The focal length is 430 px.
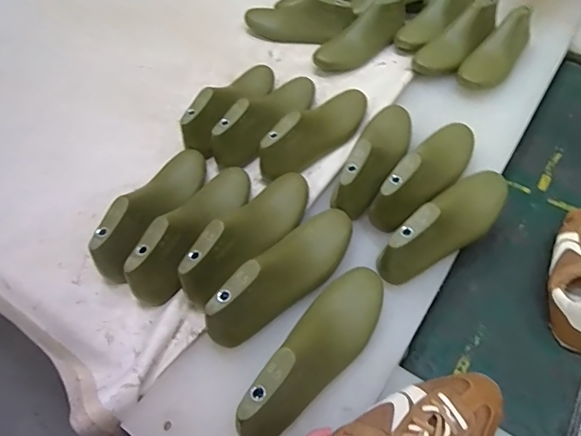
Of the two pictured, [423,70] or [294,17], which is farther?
[294,17]

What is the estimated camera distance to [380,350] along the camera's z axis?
53.8cm

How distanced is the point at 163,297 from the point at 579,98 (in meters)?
0.904

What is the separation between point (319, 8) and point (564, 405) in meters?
0.841

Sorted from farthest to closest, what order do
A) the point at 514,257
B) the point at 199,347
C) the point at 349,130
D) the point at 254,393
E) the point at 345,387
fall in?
the point at 349,130 → the point at 514,257 → the point at 199,347 → the point at 345,387 → the point at 254,393

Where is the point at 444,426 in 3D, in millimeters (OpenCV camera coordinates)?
(164, 222, 452)

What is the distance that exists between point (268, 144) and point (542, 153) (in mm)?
521

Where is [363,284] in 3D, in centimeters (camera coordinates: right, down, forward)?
(9.5, 8.6, 55.3)

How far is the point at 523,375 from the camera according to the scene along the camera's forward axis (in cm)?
56.5

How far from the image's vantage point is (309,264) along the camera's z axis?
583 millimetres

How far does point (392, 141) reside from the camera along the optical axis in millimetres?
721

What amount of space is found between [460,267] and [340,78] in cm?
47.5

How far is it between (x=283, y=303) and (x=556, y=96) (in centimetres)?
74.6

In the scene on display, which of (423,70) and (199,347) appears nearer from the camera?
(199,347)

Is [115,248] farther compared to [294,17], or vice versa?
[294,17]

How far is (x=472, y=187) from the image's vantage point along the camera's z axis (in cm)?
64.4

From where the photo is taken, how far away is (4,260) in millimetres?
651

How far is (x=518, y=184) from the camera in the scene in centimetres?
75.6

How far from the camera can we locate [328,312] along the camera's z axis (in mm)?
513

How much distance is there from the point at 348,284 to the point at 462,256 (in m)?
0.233

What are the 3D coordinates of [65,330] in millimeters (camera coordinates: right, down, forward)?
(-306, 154, 588)

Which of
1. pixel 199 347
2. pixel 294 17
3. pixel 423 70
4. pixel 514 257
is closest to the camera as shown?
pixel 199 347

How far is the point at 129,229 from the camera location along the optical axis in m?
0.610
